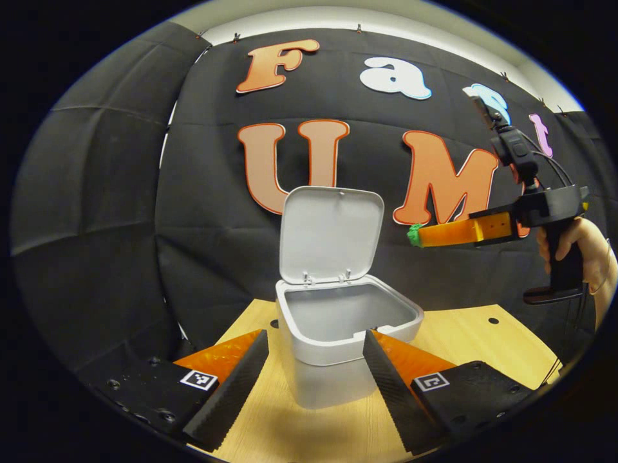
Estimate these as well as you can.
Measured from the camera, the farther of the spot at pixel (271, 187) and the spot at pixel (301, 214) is the spot at pixel (271, 187).
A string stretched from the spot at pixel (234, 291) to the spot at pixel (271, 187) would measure 476 mm.
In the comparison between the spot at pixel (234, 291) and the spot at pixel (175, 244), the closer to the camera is the spot at pixel (175, 244).
